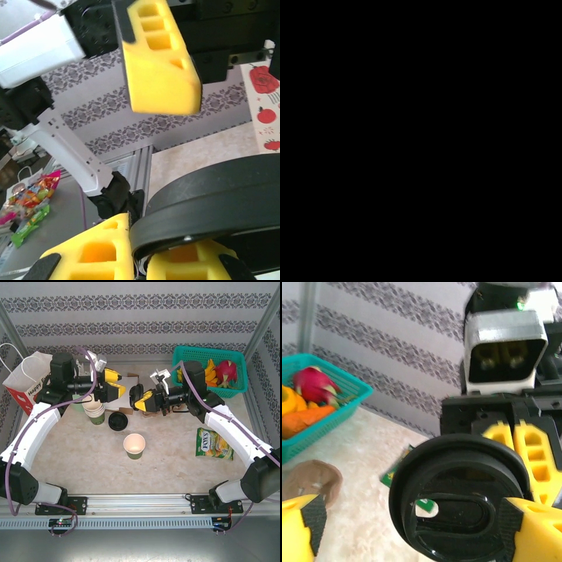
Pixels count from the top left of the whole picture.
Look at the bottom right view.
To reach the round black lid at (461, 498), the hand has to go right.
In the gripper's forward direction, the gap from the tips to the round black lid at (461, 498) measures three centimetres.
